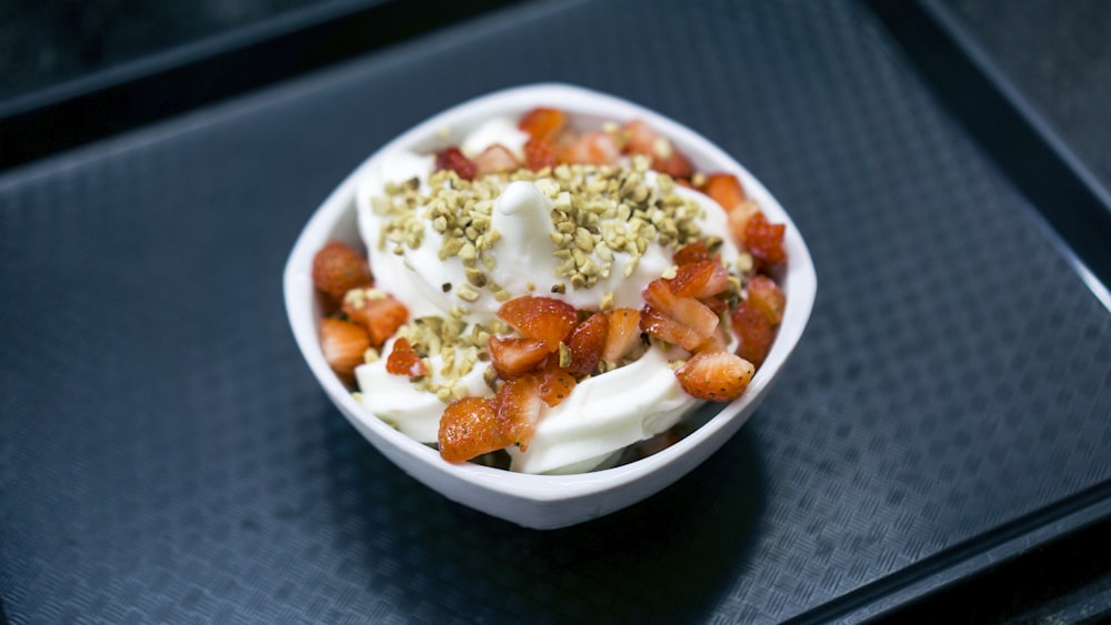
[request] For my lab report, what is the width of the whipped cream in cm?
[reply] 10.4 cm.
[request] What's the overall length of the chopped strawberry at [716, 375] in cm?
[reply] 2.0 cm.
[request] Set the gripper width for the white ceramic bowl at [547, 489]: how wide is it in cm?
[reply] 13.4 cm.
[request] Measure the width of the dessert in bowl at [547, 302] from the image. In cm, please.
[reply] 14.1 cm.
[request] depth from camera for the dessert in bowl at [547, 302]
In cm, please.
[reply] 43.5 cm.
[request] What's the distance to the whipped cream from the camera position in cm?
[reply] 43.9 cm.
